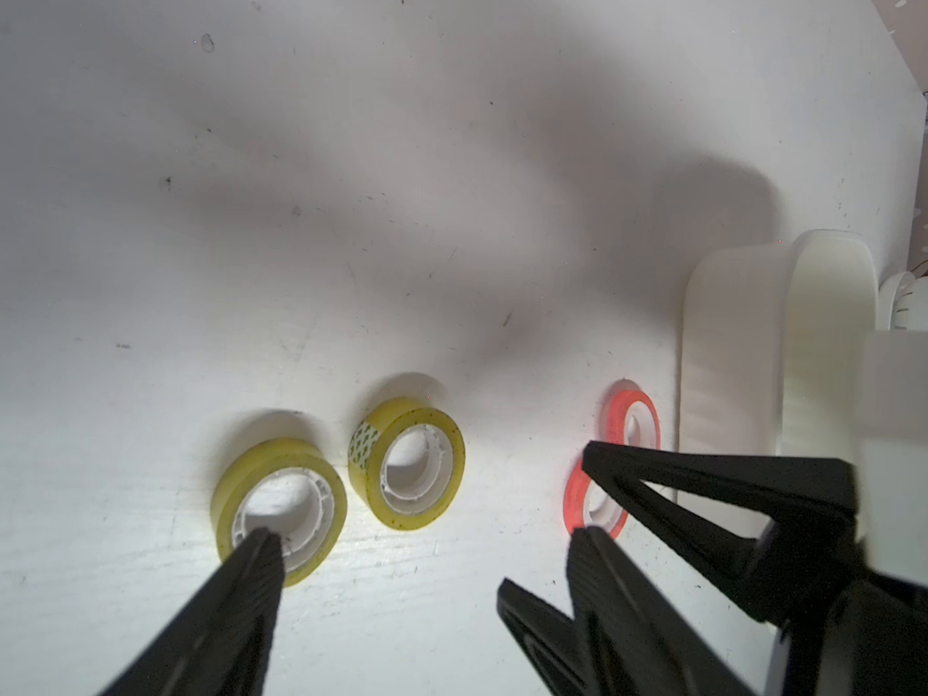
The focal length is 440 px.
forward distance from fingertips along the gripper's pointing direction to the tape located at column 407, row 432 - 78 mm.
sideways offset of the tape located at column 407, row 432 from fingertips - Left by 9 mm.
